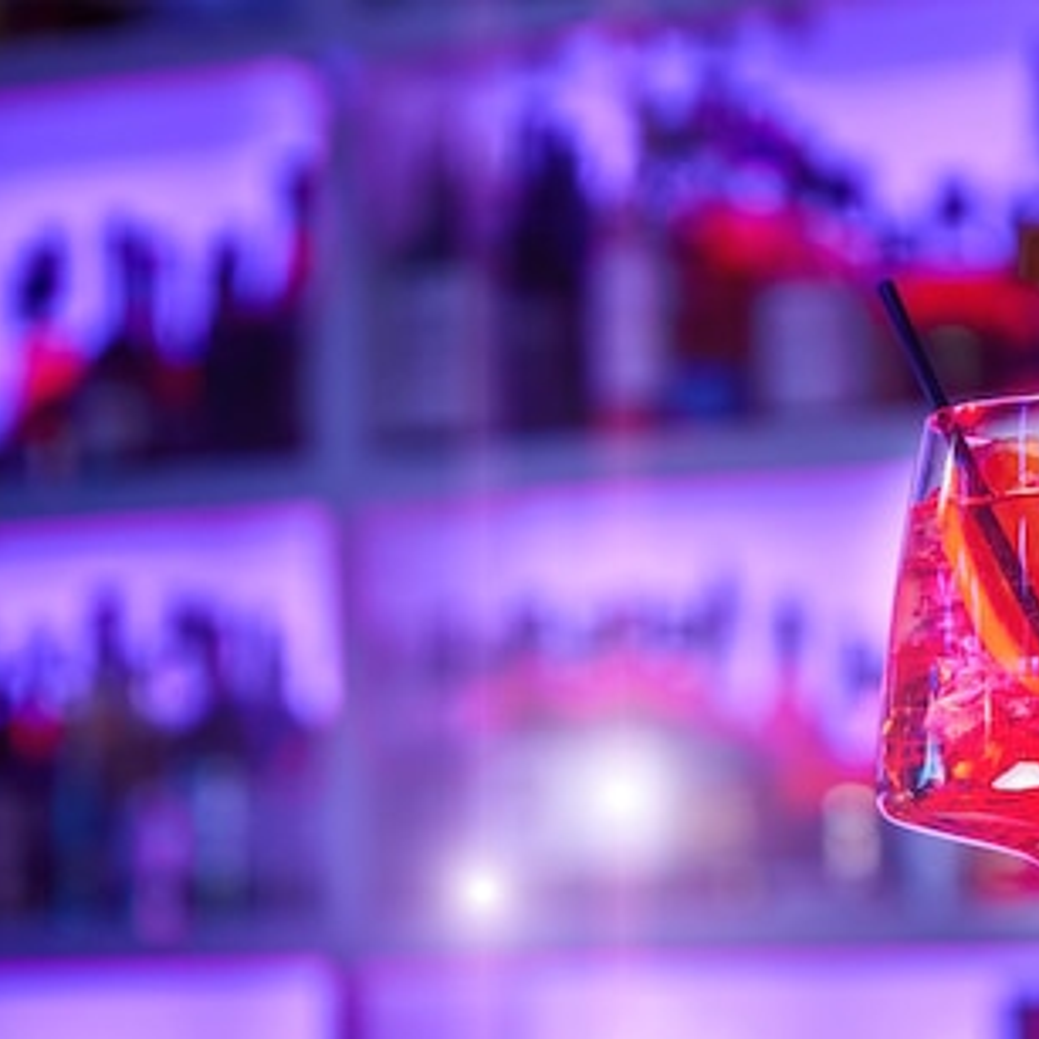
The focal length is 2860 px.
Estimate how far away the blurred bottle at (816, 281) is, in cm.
231.6
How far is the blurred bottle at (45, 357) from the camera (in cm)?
274.6
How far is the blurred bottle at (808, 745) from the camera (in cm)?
239.6
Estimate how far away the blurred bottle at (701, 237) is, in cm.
242.0
